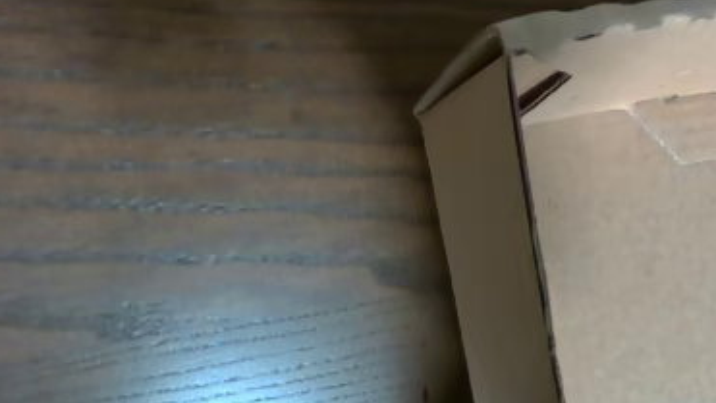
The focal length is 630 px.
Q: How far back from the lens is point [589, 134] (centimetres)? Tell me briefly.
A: Measured from the camera, point [589, 134] is 15.8 cm away.
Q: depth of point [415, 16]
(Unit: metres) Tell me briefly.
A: From where the picture was taken, point [415, 16] is about 0.186 m away.
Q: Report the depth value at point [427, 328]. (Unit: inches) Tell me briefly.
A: The distance from the camera to point [427, 328] is 8.0 in.
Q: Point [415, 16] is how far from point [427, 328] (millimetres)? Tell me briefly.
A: Point [427, 328] and point [415, 16] are 97 mm apart.
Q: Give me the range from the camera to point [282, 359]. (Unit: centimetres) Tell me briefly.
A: The z-distance from the camera to point [282, 359] is 19.2 cm.
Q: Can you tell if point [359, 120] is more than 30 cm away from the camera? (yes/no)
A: no
